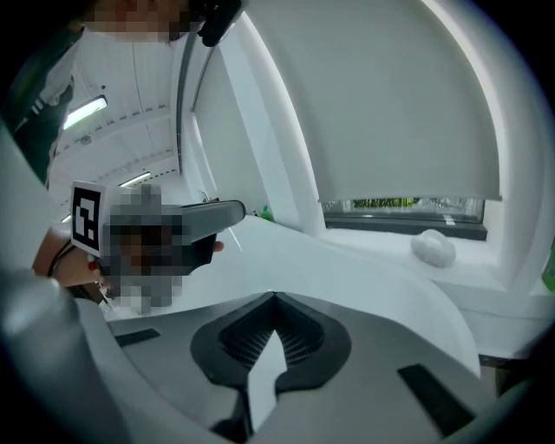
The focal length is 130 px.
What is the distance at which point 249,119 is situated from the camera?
1.885ft

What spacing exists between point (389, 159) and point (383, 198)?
0.471 ft

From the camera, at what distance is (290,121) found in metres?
0.540

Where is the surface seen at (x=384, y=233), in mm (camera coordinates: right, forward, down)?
(500, 519, 42)

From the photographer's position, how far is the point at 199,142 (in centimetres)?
163.0

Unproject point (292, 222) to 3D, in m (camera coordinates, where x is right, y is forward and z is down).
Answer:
(0.071, 0.638, -0.012)

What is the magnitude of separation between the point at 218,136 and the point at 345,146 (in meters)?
1.375

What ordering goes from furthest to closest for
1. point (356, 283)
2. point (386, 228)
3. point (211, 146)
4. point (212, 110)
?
point (211, 146) > point (212, 110) > point (386, 228) > point (356, 283)

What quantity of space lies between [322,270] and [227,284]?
0.632 meters

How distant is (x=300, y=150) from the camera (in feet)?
1.900

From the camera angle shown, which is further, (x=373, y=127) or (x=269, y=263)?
(x=269, y=263)

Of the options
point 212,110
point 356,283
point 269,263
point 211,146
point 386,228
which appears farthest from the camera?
point 211,146

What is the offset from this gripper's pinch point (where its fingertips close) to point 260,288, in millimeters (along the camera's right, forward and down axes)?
(-110, 717, 371)

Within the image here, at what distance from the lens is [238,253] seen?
33.18 inches

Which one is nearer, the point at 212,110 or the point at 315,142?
the point at 315,142

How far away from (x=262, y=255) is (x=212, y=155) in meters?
1.568

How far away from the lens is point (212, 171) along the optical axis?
1.723 m

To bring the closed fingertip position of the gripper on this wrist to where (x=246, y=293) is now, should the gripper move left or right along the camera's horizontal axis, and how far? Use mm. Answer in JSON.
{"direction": "left", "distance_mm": 207}

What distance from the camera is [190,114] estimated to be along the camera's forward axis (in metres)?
1.460

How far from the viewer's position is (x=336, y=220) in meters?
0.718

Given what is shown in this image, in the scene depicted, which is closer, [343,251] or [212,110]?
[343,251]

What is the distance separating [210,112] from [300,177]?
1.494 m

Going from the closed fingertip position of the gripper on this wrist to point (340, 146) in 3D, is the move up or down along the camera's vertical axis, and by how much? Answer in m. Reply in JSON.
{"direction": "up", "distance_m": 0.373}

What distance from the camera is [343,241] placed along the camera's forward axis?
1.964ft

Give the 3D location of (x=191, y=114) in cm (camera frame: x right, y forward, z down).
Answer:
(-135.6, 146.6, -173.3)

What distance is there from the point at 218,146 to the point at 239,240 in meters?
1.181

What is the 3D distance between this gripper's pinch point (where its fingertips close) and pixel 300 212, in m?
0.517
